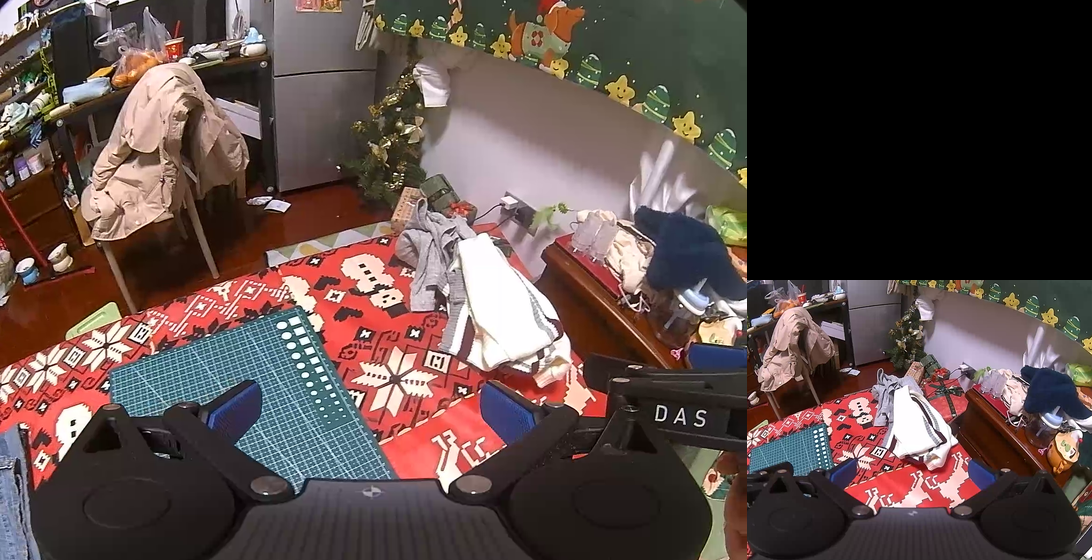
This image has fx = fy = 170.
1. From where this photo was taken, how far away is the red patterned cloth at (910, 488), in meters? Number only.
0.349
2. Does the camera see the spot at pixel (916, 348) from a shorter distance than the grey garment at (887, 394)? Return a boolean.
false
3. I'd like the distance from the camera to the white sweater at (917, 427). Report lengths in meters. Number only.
0.381
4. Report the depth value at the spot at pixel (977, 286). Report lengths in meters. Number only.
0.560
